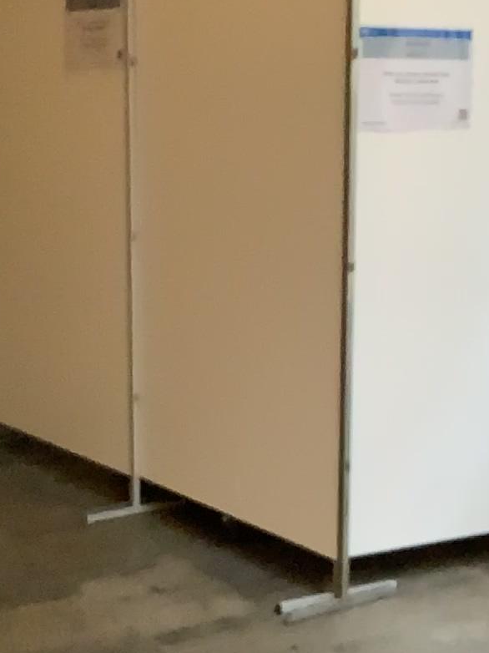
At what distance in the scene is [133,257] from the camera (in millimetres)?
4876

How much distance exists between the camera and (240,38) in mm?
4245

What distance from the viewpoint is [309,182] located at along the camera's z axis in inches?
158

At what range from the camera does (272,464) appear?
4283 mm

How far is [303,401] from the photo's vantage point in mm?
4123

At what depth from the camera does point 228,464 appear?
4.51 metres

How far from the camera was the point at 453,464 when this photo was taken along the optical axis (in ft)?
14.0
